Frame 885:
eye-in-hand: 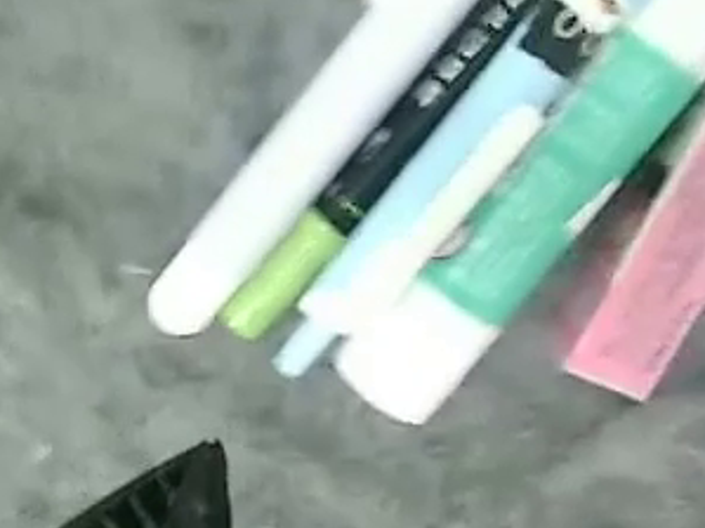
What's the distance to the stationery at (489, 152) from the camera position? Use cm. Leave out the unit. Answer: 16.2
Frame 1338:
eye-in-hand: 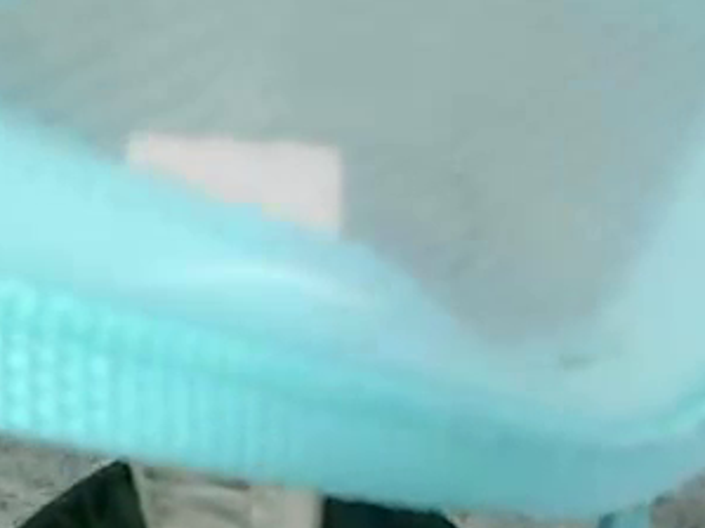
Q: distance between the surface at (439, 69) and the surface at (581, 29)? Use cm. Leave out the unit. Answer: 2.0
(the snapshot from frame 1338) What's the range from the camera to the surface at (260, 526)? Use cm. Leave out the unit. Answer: 12.4
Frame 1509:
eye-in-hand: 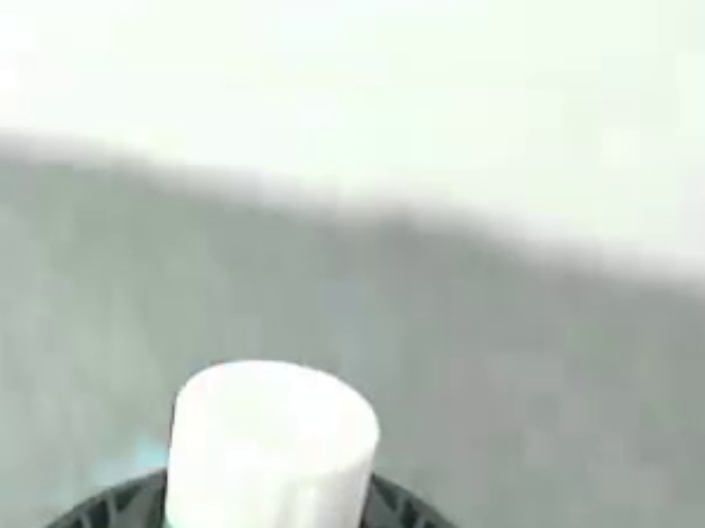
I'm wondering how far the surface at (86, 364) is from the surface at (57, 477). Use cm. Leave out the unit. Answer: 5.8
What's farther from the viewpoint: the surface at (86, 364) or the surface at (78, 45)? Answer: surface at (78, 45)
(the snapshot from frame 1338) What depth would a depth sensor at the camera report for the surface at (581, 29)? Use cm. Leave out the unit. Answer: 14.9
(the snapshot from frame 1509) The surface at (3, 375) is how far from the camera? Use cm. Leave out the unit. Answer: 45.0
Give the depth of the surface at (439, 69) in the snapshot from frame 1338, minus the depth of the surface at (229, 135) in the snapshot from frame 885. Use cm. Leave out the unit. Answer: -2.9
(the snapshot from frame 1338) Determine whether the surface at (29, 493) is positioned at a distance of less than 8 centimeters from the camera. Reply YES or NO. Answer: NO.
